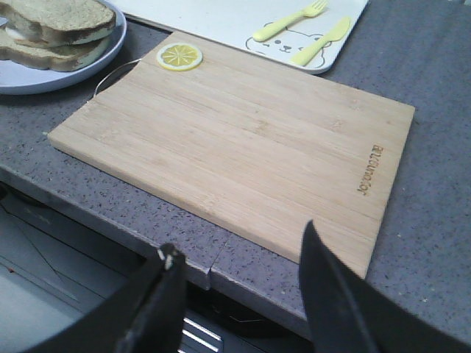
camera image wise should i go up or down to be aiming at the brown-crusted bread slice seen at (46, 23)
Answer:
up
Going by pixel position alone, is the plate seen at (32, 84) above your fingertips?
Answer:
yes
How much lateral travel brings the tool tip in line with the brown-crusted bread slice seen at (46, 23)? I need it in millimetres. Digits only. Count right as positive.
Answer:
-223
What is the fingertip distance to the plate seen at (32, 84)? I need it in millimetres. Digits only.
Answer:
386
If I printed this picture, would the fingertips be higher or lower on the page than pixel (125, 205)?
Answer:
lower
